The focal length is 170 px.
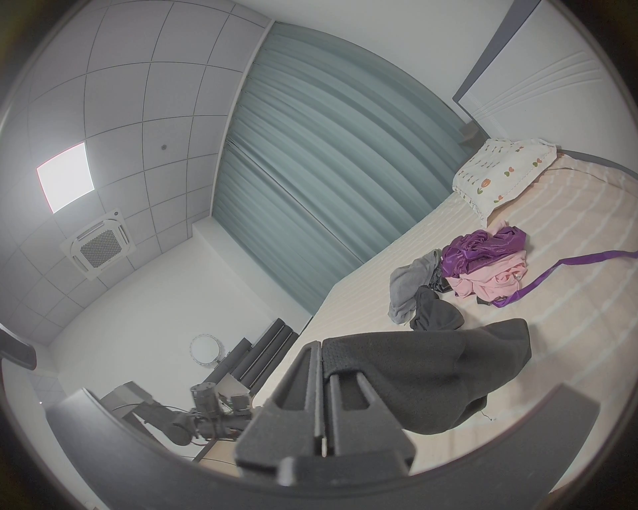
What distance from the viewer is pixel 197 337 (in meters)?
2.240

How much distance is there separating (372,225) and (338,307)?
944 mm

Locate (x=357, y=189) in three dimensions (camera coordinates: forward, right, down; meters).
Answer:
(1.617, 0.382, -0.648)

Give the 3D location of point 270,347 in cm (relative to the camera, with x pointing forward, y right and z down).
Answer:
(249.1, -76.4, 145.8)

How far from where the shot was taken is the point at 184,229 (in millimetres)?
2695

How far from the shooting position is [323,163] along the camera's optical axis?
1.632 meters

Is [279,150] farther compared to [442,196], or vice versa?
[279,150]

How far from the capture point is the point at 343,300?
1298mm

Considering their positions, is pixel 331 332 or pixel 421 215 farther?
pixel 421 215

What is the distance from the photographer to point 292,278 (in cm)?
284.6

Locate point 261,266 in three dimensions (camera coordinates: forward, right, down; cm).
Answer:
(311.4, -106.2, 21.3)

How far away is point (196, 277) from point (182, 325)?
899 millimetres

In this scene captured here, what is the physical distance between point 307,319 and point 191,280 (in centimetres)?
224.1

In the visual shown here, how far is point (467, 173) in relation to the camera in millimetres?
716

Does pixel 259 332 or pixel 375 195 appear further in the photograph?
pixel 259 332

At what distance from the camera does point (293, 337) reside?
9.019ft

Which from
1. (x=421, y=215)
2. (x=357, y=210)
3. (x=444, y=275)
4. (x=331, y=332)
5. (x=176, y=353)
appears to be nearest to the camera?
(x=444, y=275)

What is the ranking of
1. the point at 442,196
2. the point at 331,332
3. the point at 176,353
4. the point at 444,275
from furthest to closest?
the point at 176,353 > the point at 442,196 > the point at 331,332 > the point at 444,275

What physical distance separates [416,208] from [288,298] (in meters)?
2.510

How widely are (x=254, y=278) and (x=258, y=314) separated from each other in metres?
0.665

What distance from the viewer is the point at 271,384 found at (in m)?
1.004

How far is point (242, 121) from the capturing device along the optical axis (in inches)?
69.02

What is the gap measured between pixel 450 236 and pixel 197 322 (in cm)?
333.6
